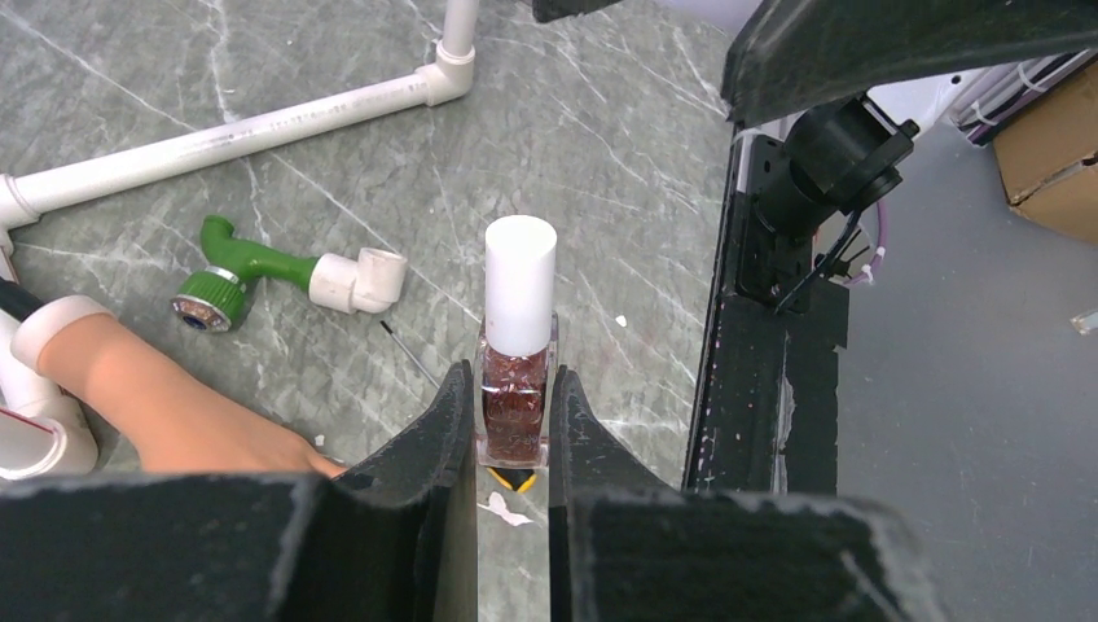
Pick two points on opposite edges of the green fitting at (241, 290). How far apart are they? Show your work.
Real span ≈ 6.5 cm
Edge pixels: (226, 329), (260, 244)
Apparent span = √((260 - 226)² + (329 - 244)²) = 92 px
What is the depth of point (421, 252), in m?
0.449
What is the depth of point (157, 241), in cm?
40.4
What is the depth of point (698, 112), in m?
0.594
